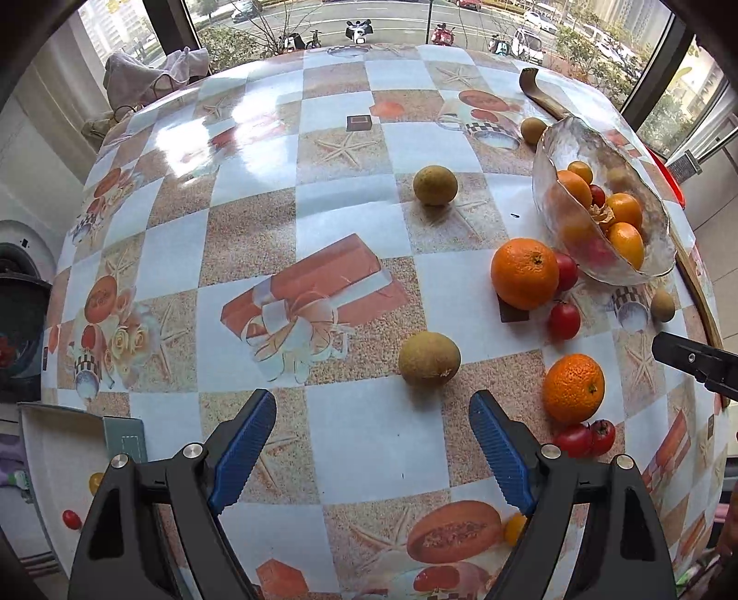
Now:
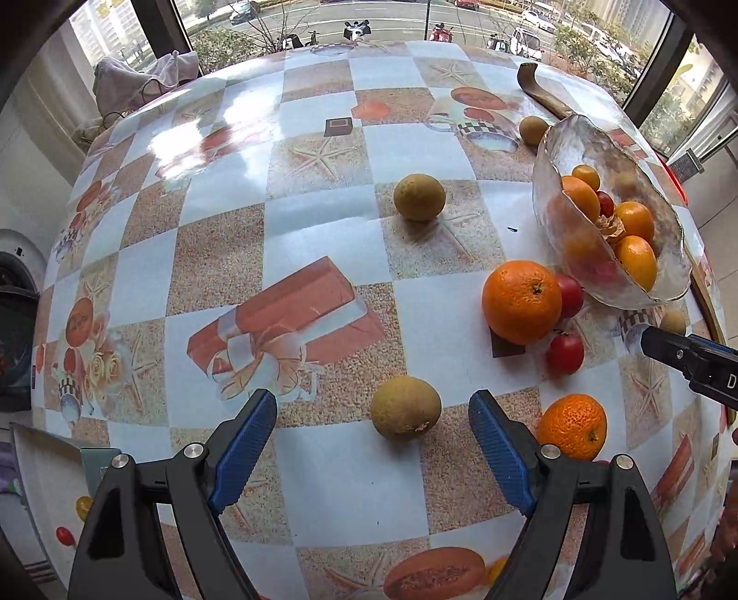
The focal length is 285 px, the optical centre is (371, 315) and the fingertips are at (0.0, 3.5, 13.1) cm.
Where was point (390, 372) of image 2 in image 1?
[413, 332]
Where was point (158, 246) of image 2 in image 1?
[188, 225]
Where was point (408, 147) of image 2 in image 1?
[422, 143]
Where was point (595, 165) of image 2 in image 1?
[589, 162]
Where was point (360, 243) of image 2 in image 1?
[384, 223]
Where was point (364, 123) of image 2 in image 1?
[382, 121]
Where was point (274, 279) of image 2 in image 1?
[307, 252]
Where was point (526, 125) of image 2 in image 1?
[526, 125]
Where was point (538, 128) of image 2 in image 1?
[537, 128]
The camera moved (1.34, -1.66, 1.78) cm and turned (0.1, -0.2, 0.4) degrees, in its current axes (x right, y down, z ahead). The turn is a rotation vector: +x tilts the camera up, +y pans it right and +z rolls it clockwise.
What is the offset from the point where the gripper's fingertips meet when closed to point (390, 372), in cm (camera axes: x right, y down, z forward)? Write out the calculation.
Same point in image 1: (413, 332)
Lens distortion: small
With the camera's turn undone = (413, 332) rotated by (-0.1, 0.2, -0.4) degrees = (414, 332)
Disparity in y = 332 − 372 = -40 px
Pixels from centre = 332 − 315 = 17 px
Depth = (focal length × move down − pixels from centre × move ahead) / disparity = (285 × (-1.66) − 17 × 1.78) / (-40) = (-473.1 − 30.26) / (-40) = -503.36 / (-40) = 12.6 cm
Right of the camera = (x − centre x) × depth / focal length = (390 − 371) × 12.6 / 285 = 0.8 cm
Down from the camera = (y − centre y) × depth / focal length = (372 − 315) × 12.6 / 285 = 2.5 cm
From the fingertips = (right, down, depth) − fingertips = (0.8, 2.5, 12.6) − (0.0, 3.5, 13.1) = (0.8, -1.0, -0.5) cm
Would the fingertips close on that exact spot? maybe
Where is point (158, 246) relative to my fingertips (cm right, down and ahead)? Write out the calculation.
Same point in image 1: (188, 225)
Lens distortion: too large to triangulate
Estimated depth ≈ 15.0 cm
Right of the camera ≈ -14.5 cm
Down from the camera ≈ -4.7 cm
From the fingertips = (right, down, depth) − fingertips = (-14.5, -4.7, 15.0) − (0.0, 3.5, 13.1) = (-14.5, -8.2, 1.9) cm
Would the fingertips close on that exact spot? no
